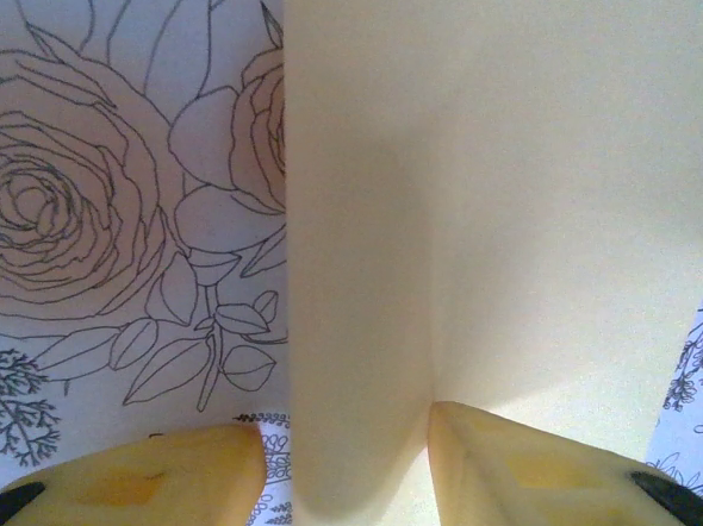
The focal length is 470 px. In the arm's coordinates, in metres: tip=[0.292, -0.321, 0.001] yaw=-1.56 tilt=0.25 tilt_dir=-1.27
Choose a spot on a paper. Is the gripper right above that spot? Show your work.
Paper: at (113, 295)
Going straight down, the gripper lands at: (334, 427)
Error right in the image ≈ -0.035 m
Error up in the image ≈ 0.035 m
Image right, in the arm's axes = (cos(yaw), sin(yaw)) = (cos(-1.56), sin(-1.56)) = (0.011, -1.000)
Image up, in the arm's axes = (-sin(yaw), cos(yaw)) = (1.000, 0.011)
Move = error right · image right + error up · image up = -0.035 · (0.011, -1.000) + 0.035 · (1.000, 0.011) = (0.035, 0.035) m
Goal = tip + move = (0.292, -0.321) + (0.035, 0.035) = (0.327, -0.286) m
Length of the move = √(0.035² + 0.035²) = 0.049 m
Lined up (within 0.02 m)? 0.049 ≥ 0.02, so no
